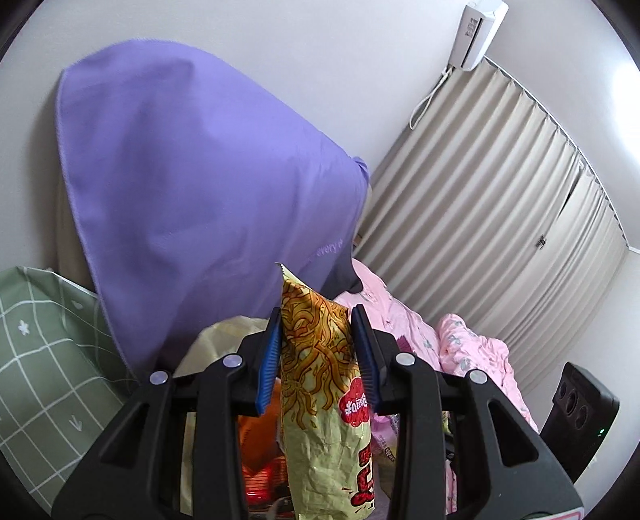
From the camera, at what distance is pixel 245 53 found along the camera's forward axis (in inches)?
8.60

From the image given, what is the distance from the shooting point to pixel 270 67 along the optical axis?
274 millimetres

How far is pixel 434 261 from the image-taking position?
1786mm

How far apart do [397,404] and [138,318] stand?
0.22m

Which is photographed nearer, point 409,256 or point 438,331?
point 438,331

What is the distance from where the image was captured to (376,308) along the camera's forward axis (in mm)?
1117

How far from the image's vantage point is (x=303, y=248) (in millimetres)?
465

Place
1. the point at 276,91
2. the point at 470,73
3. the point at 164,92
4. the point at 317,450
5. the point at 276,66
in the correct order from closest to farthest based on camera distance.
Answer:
the point at 317,450
the point at 164,92
the point at 276,66
the point at 276,91
the point at 470,73

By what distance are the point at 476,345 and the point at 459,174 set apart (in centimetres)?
121.1

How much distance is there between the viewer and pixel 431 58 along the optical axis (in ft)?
2.82

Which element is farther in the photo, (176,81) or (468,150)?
(468,150)

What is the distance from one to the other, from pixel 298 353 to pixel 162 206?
161 millimetres

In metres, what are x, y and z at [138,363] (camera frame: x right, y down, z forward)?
(-0.177, 0.103, 0.179)

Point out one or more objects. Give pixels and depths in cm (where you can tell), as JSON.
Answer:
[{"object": "pale yellow noodle-snack wrapper", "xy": [320, 381], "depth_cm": 9.2}, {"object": "green checked cloth", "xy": [38, 352]}, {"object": "translucent yellowish trash bag", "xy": [215, 340], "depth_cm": 17.7}]

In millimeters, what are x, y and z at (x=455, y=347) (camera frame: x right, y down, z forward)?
(783, 505, 1213)

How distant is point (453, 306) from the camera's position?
5.960 ft

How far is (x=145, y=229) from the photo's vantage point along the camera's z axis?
0.17 meters

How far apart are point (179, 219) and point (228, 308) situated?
0.13 m
